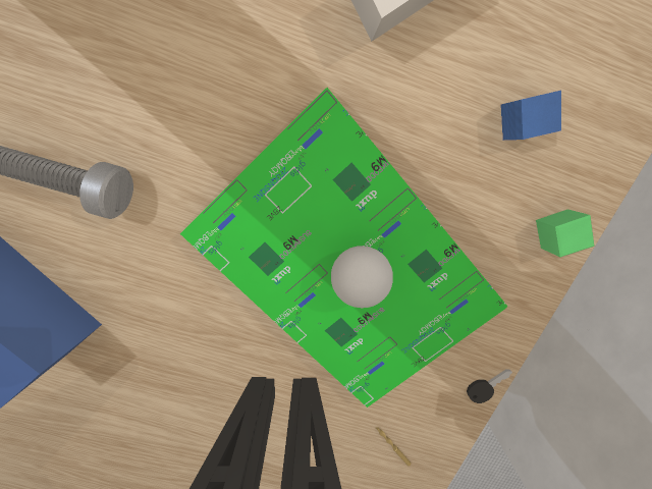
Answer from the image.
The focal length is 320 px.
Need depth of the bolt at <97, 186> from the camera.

Maybe 209 millimeters.

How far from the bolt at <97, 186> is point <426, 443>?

It comes to 360 millimeters.

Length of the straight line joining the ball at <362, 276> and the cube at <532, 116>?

Estimated: 152 millimeters.

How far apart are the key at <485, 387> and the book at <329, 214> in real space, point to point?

220 millimeters or so.

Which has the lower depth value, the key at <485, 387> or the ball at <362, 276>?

The ball is nearer.

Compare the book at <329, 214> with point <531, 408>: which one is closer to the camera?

The book at <329, 214> is nearer.

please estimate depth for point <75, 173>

Roughly 218 millimeters.

